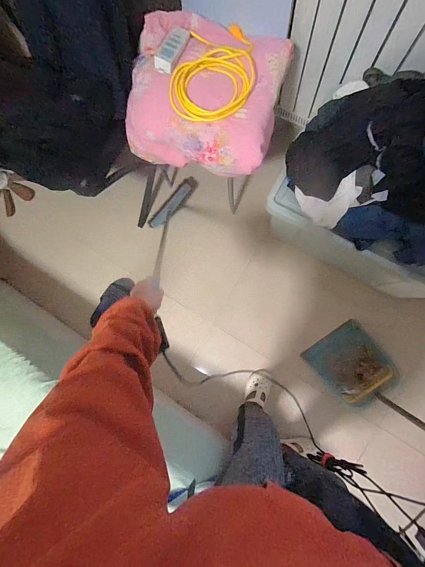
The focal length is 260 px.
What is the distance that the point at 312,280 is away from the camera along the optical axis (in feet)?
3.767

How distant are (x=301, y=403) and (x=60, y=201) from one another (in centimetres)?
158.1

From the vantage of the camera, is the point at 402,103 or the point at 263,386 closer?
the point at 402,103

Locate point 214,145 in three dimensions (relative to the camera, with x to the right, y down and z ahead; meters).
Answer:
(0.007, -0.394, 0.738)

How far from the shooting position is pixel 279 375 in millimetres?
1139

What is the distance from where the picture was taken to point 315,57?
0.801 m

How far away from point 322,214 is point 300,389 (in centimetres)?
75.6

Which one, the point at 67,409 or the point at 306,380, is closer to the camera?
the point at 67,409

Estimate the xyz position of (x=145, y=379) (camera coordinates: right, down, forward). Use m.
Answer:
(-0.090, 0.127, 0.343)

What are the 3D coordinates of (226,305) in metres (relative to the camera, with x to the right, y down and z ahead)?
(0.066, 0.103, 1.203)

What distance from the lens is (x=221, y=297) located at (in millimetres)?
1208

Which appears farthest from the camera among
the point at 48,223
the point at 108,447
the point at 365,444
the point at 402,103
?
the point at 48,223

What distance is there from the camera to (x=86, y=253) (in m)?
1.584

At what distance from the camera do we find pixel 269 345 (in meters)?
1.163

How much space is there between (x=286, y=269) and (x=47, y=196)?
131.4 cm

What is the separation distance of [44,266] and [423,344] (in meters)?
1.954

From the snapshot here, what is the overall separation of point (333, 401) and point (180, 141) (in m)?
1.128

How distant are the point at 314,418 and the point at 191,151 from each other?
112.0 centimetres

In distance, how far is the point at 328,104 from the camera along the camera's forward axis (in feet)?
2.412

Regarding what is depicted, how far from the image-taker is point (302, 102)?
962 millimetres

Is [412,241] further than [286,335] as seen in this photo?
No

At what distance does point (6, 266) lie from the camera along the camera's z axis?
4.585 feet

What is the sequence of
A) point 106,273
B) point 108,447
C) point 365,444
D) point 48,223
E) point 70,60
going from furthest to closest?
1. point 106,273
2. point 48,223
3. point 365,444
4. point 70,60
5. point 108,447
